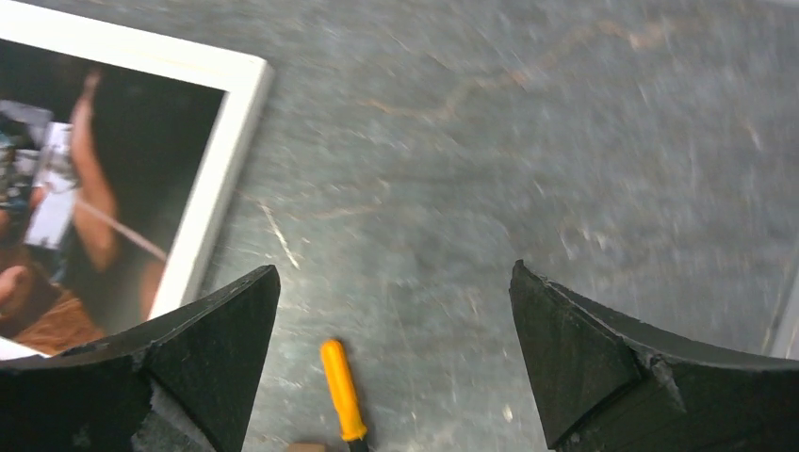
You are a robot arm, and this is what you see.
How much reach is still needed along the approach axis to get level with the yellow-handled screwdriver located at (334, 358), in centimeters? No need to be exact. Approx. 4 cm.
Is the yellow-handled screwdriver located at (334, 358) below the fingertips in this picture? Yes.
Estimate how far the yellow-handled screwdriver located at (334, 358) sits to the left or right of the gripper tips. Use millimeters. Roughly 47 mm left.
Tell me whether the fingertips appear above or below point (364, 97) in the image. In the image, the fingertips are below point (364, 97).
